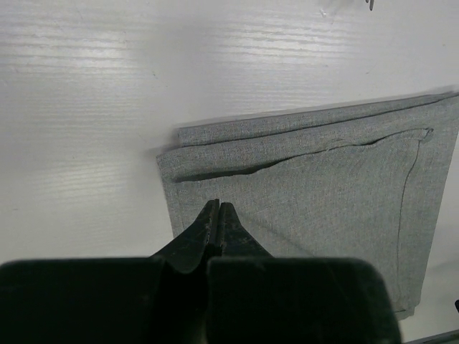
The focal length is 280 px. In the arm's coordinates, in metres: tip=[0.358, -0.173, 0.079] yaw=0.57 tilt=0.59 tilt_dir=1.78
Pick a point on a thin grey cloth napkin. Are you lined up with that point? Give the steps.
Thin grey cloth napkin: at (343, 182)
Spot straight below the gripper: (204, 172)
Offset right in the picture ~ 0.121 m
Offset up in the picture ~ -0.022 m
Picture right, in the arm's axes = (cos(yaw), sin(yaw)) = (cos(0.57), sin(0.57)) = (0.842, 0.540)
Picture up, in the arm's axes = (-sin(yaw), cos(yaw)) = (-0.540, 0.842)
Move = offset right * picture right + offset up * picture up = 0.121 * (0.842, 0.540) + (-0.022) * (-0.540, 0.842) = (0.114, 0.047) m
Goal = tip + move = (0.358, -0.173) + (0.114, 0.047) = (0.472, -0.126) m
Distance to move = sqrt(0.114**2 + 0.047**2) = 0.123 m
Lined up (within 0.02 m)? 0.123 >= 0.02, so no
